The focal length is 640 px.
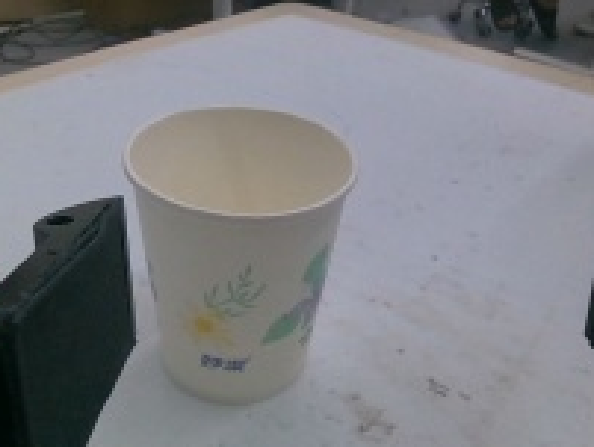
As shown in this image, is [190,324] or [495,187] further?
[495,187]

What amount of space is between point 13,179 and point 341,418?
0.22m

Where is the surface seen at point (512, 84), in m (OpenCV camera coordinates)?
(0.180, -0.116, 0.533)

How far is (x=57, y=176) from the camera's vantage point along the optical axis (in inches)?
13.30

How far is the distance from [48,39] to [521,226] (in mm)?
2487

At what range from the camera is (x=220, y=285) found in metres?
0.18

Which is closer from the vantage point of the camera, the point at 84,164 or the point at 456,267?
the point at 456,267

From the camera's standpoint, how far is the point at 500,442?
0.21 meters

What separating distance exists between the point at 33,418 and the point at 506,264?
262mm

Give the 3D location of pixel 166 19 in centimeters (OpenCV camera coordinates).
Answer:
(-53.1, -83.5, 264.0)

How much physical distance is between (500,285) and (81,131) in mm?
255

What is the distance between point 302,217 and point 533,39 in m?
3.21

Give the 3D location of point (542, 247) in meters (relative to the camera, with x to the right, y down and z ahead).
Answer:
(0.122, 0.012, 0.316)

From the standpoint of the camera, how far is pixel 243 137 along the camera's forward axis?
0.748ft

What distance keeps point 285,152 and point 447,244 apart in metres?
0.12

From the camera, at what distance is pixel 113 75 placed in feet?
1.53

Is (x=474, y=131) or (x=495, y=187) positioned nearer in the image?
(x=495, y=187)

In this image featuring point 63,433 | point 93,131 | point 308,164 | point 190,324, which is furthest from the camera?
point 93,131

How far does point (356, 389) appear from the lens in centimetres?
22.7

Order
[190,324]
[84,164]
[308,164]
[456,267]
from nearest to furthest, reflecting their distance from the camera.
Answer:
[190,324], [308,164], [456,267], [84,164]

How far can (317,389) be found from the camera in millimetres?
225

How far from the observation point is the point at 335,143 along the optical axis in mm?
208

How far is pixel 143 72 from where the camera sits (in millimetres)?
477
